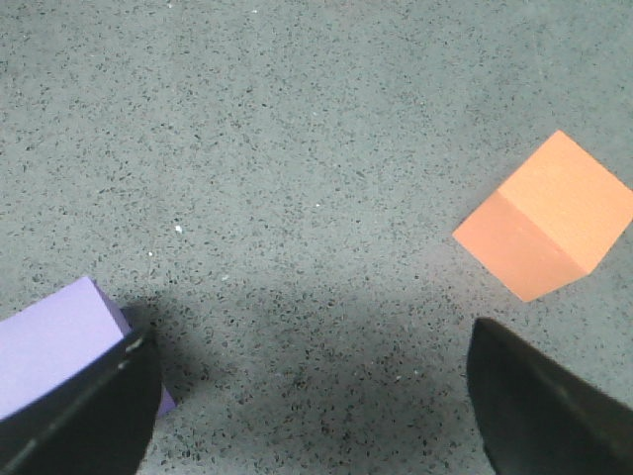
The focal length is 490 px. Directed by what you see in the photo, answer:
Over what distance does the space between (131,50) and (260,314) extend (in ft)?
0.639

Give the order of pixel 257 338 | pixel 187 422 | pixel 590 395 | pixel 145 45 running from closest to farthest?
pixel 590 395 → pixel 187 422 → pixel 257 338 → pixel 145 45

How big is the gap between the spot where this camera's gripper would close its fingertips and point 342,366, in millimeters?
156

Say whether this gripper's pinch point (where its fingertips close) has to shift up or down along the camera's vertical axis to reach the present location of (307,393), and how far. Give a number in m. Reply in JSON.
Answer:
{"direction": "down", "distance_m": 0.056}

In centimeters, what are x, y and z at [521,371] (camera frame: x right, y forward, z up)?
(3.8, 9.0, -2.7)

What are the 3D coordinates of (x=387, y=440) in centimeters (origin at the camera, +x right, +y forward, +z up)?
(3.8, 25.4, -11.1)

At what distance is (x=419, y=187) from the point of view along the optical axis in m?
0.316

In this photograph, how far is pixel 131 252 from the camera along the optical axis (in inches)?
10.69

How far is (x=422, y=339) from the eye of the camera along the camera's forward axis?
27.8cm

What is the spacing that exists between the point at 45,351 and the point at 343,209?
176 millimetres

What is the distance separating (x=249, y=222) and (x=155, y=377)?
0.605ft

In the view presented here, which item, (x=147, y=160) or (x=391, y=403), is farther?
(x=147, y=160)

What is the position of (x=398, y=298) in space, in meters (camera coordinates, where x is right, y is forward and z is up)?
(0.050, 0.285, -0.042)

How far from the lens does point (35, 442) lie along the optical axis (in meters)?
0.068

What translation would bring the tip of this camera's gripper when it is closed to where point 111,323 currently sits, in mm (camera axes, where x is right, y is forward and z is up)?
(-85, 82, -7)

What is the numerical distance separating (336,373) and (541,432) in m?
0.188

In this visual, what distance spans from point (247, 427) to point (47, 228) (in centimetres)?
15.3

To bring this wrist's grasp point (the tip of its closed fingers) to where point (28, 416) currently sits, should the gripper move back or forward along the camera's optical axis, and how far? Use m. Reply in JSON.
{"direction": "back", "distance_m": 0.040}

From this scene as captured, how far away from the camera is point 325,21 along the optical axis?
0.359 metres

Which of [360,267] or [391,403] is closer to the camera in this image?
[391,403]

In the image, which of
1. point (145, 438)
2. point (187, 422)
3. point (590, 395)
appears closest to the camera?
point (590, 395)

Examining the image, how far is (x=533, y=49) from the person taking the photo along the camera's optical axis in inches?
14.95

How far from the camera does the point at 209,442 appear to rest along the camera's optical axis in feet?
0.793

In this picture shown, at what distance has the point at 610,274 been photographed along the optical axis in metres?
0.312

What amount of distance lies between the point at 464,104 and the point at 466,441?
0.725 feet

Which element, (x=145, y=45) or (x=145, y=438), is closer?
(x=145, y=438)

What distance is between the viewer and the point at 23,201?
274 mm
